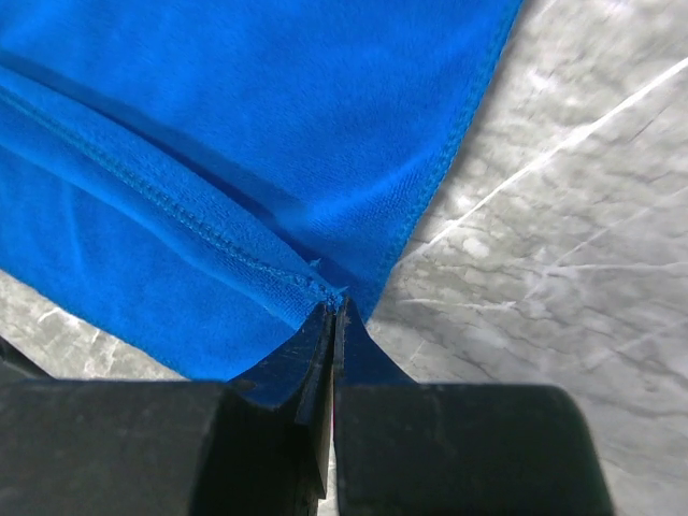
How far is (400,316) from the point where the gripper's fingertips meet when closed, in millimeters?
41

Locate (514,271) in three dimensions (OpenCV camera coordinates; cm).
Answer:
(6.2, 0.6, 16.2)

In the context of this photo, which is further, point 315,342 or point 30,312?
point 30,312

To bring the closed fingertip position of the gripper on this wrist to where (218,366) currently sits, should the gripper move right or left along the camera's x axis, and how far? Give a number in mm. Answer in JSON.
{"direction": "left", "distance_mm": 62}

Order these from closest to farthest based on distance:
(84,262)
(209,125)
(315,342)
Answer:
(315,342), (209,125), (84,262)

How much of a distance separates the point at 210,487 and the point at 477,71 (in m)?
0.153

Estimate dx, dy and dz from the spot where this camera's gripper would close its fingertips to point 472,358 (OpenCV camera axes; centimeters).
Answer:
(5.5, 2.4, 2.5)

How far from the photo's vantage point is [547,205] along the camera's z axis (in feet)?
0.503

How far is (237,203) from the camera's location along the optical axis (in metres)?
0.186

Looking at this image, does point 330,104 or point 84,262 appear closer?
point 330,104

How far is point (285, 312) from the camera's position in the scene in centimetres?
18.7

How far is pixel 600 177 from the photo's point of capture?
146 mm

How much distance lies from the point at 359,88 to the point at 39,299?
0.753ft

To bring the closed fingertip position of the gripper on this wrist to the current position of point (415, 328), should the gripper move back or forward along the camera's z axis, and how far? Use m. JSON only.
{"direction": "forward", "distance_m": 0.030}

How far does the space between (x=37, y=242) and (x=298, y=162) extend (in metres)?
0.167

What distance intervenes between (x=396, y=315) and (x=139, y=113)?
148mm

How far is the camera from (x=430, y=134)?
6.26 inches

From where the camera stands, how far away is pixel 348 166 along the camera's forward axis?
0.170 metres

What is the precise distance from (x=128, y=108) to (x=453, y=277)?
0.542 ft

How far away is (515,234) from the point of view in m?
0.159

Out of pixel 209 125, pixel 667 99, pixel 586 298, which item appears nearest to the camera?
pixel 667 99

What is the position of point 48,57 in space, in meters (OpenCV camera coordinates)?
(-0.146, -0.095, 0.201)

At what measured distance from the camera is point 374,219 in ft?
0.560

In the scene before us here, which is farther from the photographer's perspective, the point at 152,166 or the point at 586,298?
the point at 152,166

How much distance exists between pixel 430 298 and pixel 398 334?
22 mm

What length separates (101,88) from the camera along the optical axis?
0.640 ft

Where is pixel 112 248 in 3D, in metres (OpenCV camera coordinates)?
(-0.126, -0.004, 0.219)
